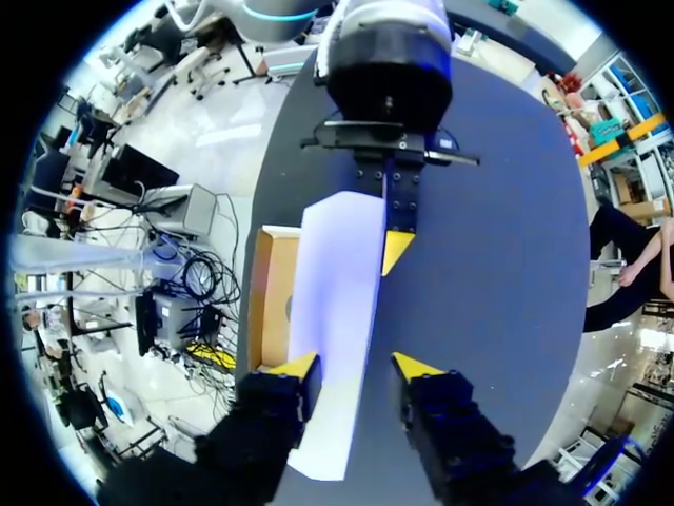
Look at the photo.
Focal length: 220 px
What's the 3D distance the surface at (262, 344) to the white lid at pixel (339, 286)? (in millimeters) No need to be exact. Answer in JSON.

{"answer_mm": 232}

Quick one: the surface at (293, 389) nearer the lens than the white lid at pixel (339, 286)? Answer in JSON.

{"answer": true}

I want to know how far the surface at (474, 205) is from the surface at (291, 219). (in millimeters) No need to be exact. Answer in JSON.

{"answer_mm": 271}

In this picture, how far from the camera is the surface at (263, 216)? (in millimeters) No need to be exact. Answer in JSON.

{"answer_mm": 292}

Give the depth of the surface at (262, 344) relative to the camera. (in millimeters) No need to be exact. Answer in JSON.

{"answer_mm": 284}

